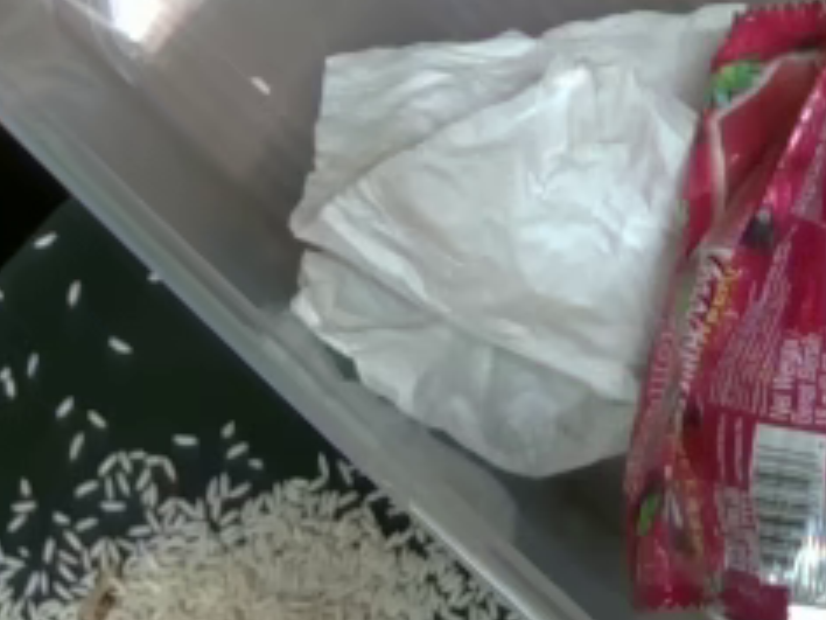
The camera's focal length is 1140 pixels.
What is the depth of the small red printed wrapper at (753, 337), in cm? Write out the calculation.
Physical span: about 12.9 cm
Opposite edges: (729, 619), (782, 8)
Span in pixels = sqrt((782 - 729)^2 + (619 - 8)^2) = 613 px
Distance = focal length * physical span / span in pixels = 1140 * 12.9 / 613 = 24.0 cm
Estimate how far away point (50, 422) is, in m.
0.309
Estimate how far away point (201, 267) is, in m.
0.206
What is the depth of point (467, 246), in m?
0.235
